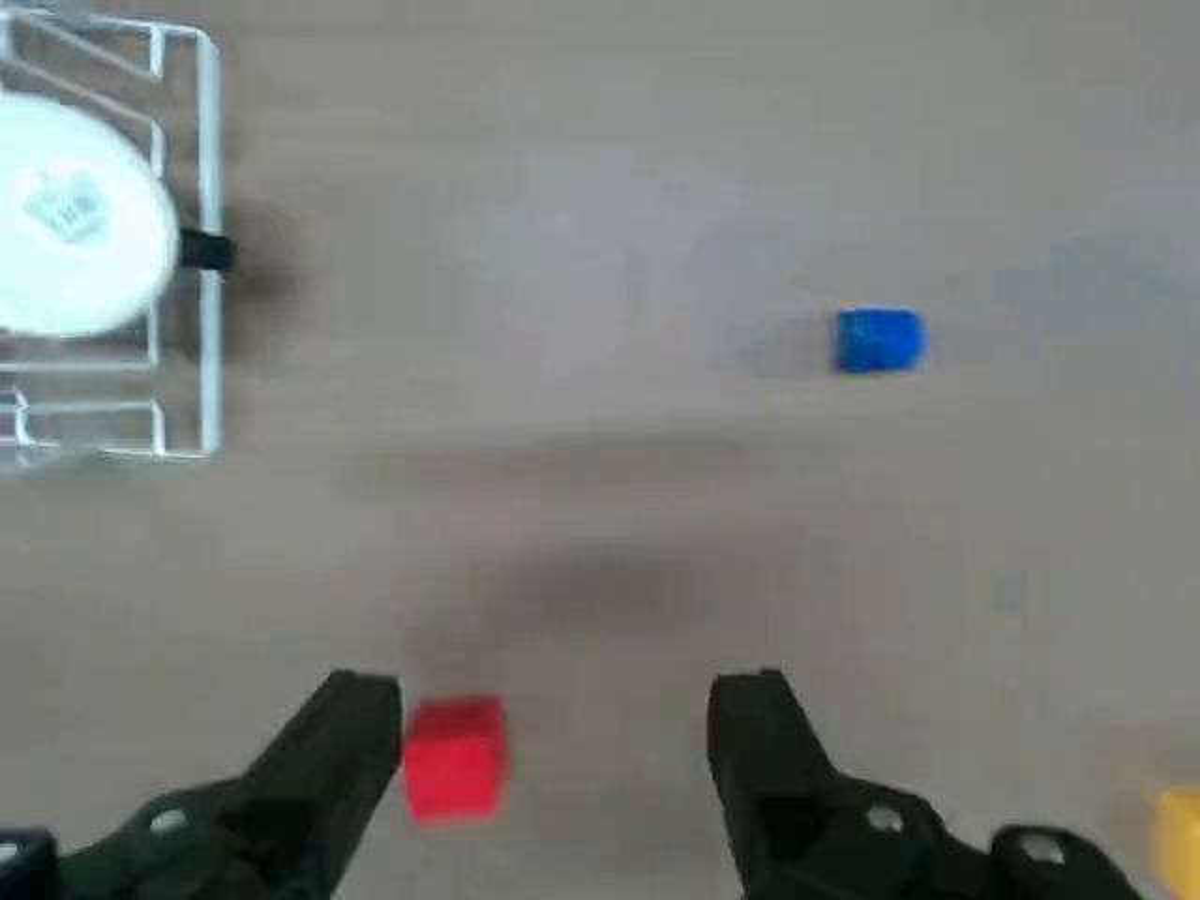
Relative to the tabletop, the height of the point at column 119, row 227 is 119 millimeters.
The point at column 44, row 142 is 133 millimeters above the tabletop.
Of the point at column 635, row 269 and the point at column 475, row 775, the point at column 635, row 269 is lower.
